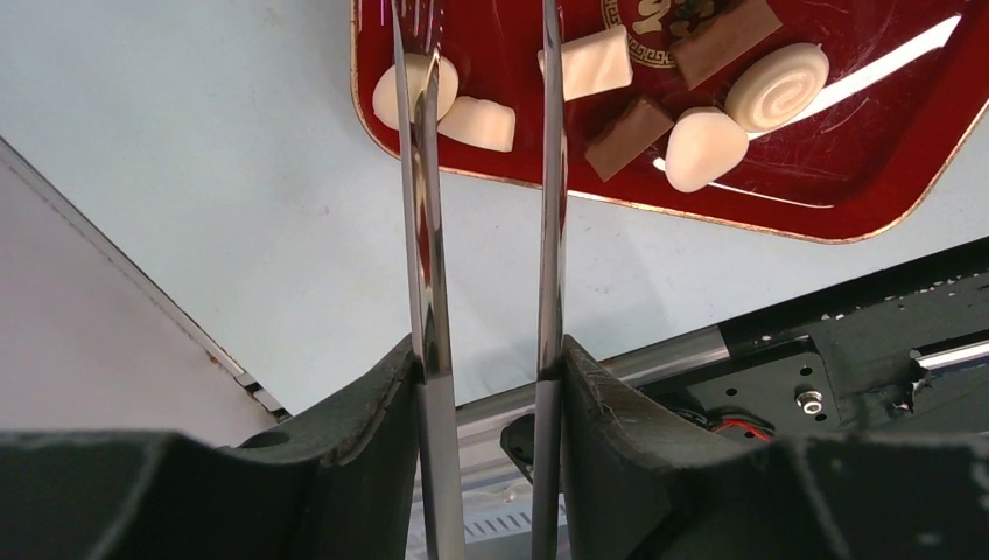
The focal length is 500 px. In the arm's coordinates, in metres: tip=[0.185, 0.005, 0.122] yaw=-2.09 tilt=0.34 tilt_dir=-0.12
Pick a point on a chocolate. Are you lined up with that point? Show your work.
Chocolate: pixel (644, 123)
Spot straight below the gripper: (523, 190)
Gap right in the image ~ 0.049 m
Gap up in the image ~ 0.041 m
Image right, in the arm's axes = (cos(yaw), sin(yaw)) = (cos(-2.09), sin(-2.09)) = (-0.496, -0.868)
Image up, in the arm's axes = (-sin(yaw), cos(yaw)) = (0.868, -0.496)
Move = gap right * image right + gap up * image up = 0.049 * (-0.496, -0.868) + 0.041 * (0.868, -0.496) = (0.011, -0.063) m
Target = tip + move = (0.185, 0.005) + (0.011, -0.063) = (0.196, -0.058) m
Length of the move = sqrt(0.011**2 + (-0.063)**2) = 0.064 m
Lined up (within 0.02 m)? 0.064 >= 0.02, so no
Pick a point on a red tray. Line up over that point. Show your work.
Red tray: pixel (853, 162)
Spot straight below the gripper: (523, 190)
Gap right in the image ~ 0.145 m
Gap up in the image ~ 0.022 m
Image right, in the arm's axes = (cos(yaw), sin(yaw)) = (cos(-2.09), sin(-2.09)) = (-0.496, -0.868)
Image up, in the arm's axes = (-sin(yaw), cos(yaw)) = (0.868, -0.496)
Move = gap right * image right + gap up * image up = 0.145 * (-0.496, -0.868) + 0.022 * (0.868, -0.496) = (-0.053, -0.137) m
Target = tip + move = (0.185, 0.005) + (-0.053, -0.137) = (0.132, -0.132) m
Length of the move = sqrt((-0.053)**2 + (-0.137)**2) = 0.147 m
Lined up already (within 0.02 m)? 0.147 >= 0.02, so no
